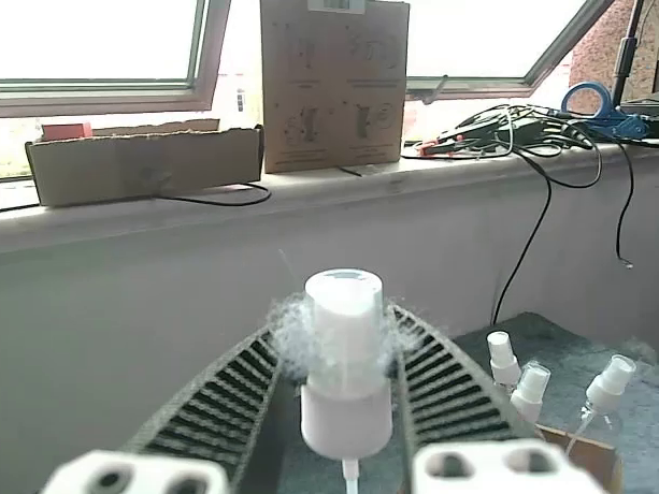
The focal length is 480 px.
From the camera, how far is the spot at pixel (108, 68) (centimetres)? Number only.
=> 70
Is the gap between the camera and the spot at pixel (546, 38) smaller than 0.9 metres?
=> No
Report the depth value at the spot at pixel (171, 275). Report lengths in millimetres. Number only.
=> 475
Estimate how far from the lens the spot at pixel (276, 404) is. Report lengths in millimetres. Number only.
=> 106
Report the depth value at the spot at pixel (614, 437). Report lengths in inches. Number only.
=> 20
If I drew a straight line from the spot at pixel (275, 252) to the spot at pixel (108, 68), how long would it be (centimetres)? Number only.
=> 40
